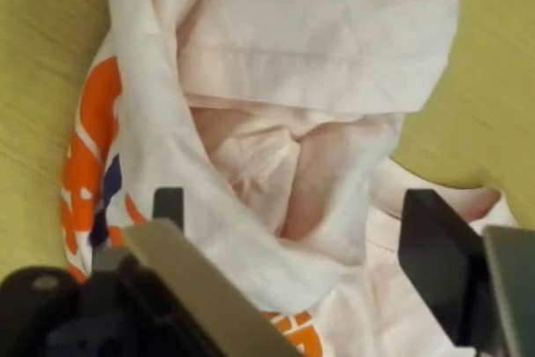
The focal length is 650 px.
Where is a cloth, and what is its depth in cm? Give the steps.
Location: (271, 56)
Endpoints: (81, 98), (434, 84)
Size in pixels = √((434 − 81)² + (98 − 84)²) = 353 px
Actual size ≈ 14.8 cm
Depth = focal length × actual size / size in pixels = 650 × 14.8 / 353 = 27.3 cm
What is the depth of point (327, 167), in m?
0.280
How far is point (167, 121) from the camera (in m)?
0.234
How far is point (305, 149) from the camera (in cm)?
28.5
